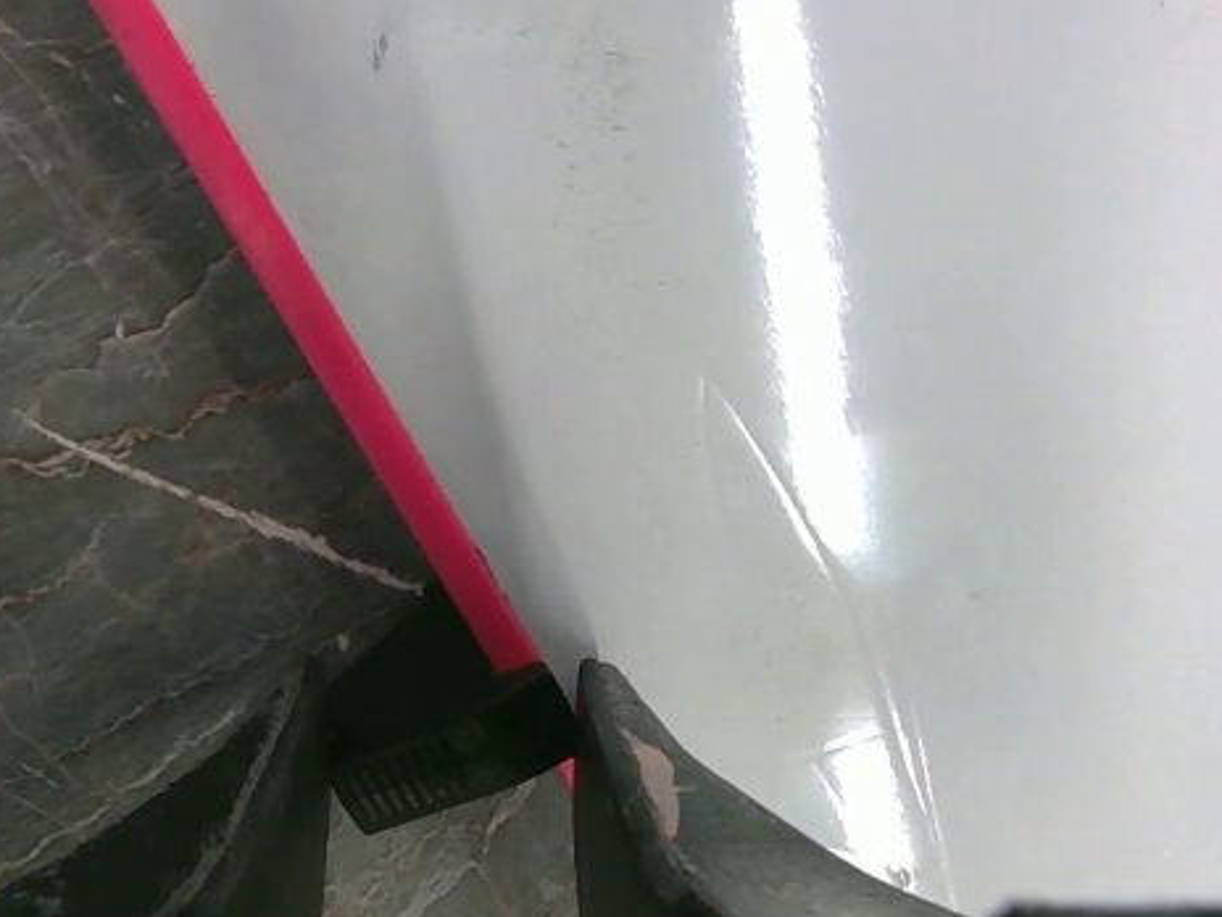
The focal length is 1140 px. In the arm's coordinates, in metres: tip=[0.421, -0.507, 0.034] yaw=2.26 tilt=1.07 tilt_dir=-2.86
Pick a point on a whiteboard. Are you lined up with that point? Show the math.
Whiteboard: at (1044, 388)
Spot straight below the gripper: (445, 691)
Error right in the image ≈ 0.085 m
Error up in the image ≈ 0.044 m
Image right, in the arm's axes = (cos(yaw), sin(yaw)) = (cos(2.26), sin(2.26)) = (-0.636, 0.772)
Image up, in the arm's axes = (-sin(yaw), cos(yaw)) = (-0.772, -0.636)
Move = error right * image right + error up * image up = 0.085 * (-0.636, 0.772) + 0.044 * (-0.772, -0.636) = (-0.088, 0.038) m
New position = tip + move = (0.421, -0.507) + (-0.088, 0.038) = (0.333, -0.469) m
Distance to move = sqrt((-0.088)^2 + 0.038^2) = 0.096 m
Lined up (within 0.02 m)? 0.096 >= 0.02, so no
